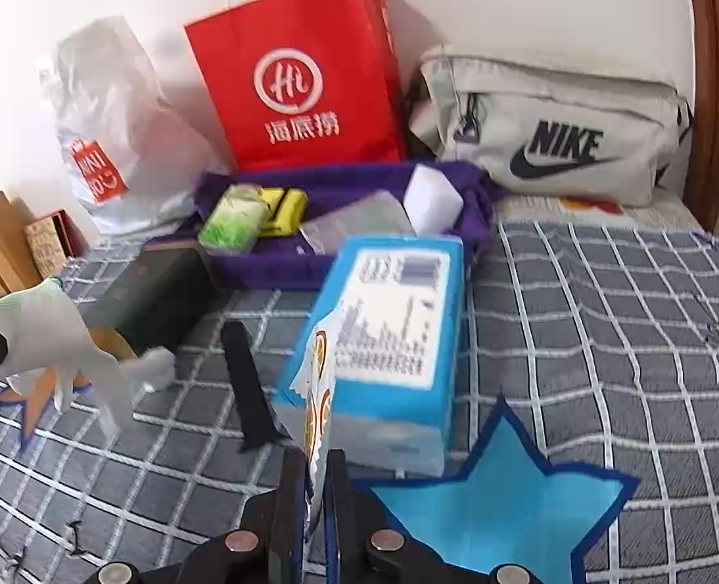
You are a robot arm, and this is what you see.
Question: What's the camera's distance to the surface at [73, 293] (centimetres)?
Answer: Its depth is about 45.4 cm.

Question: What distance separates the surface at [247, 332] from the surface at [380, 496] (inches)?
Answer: Just about 7.3 in.

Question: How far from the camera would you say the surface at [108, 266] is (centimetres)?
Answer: The camera is 48.8 cm from the surface at [108, 266].

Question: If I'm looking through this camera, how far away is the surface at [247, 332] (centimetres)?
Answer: Approximately 33.1 cm.

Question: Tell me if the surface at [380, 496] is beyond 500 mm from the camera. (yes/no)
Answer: no

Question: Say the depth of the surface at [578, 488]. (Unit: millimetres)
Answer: I'd say 179 mm.

